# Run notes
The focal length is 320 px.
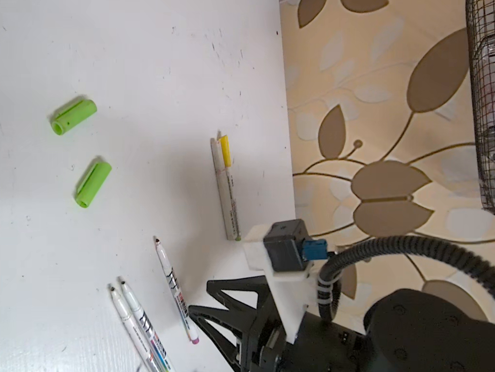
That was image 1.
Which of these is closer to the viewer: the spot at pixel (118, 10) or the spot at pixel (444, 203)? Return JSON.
{"estimate": "spot at pixel (118, 10)"}
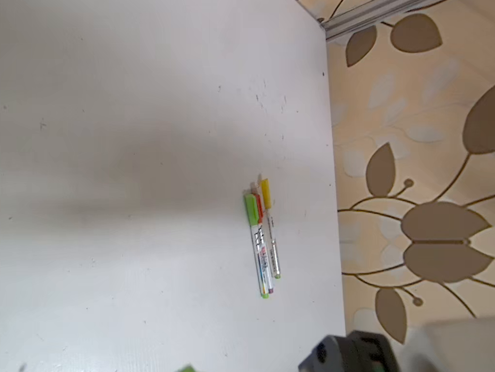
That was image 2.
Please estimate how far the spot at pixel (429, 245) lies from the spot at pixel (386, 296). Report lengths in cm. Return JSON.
{"estimate_cm": 12.9}
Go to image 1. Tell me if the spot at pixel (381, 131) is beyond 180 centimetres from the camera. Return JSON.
{"estimate": false}
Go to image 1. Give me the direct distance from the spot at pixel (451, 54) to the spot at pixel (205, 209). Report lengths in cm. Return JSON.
{"estimate_cm": 56.1}
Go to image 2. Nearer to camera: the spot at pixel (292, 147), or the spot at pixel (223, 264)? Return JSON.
{"estimate": "spot at pixel (223, 264)"}
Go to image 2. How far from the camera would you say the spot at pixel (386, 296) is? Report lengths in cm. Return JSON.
{"estimate_cm": 76.7}
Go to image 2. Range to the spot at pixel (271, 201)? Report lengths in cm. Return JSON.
{"estimate_cm": 51.6}
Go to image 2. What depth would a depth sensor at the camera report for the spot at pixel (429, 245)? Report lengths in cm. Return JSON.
{"estimate_cm": 73.8}
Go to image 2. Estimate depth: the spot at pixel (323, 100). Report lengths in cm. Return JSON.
{"estimate_cm": 74.7}
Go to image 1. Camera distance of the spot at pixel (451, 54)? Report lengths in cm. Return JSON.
{"estimate_cm": 70.4}
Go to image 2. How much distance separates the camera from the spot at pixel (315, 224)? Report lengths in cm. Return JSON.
{"estimate_cm": 65.6}
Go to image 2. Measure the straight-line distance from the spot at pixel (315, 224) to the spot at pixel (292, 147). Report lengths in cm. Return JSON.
{"estimate_cm": 14.8}
